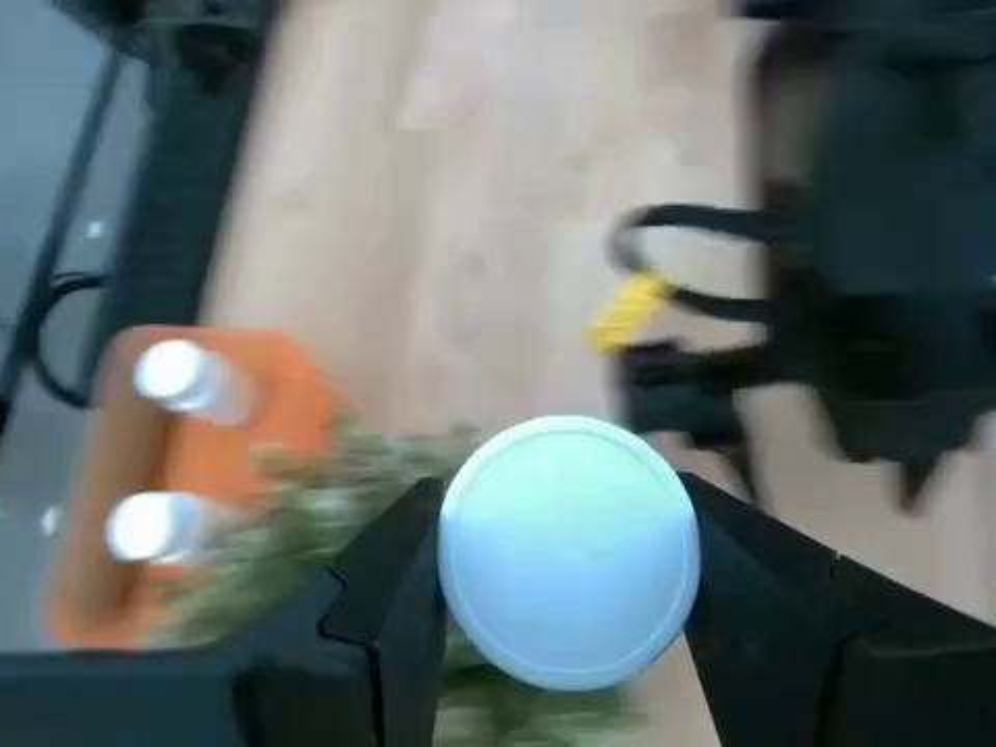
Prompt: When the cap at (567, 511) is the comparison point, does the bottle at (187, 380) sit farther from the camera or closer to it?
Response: Farther

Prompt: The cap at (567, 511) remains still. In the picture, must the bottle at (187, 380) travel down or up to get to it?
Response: Down

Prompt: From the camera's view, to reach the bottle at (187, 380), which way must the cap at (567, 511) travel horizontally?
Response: Left

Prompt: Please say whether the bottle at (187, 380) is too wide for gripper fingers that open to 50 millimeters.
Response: No

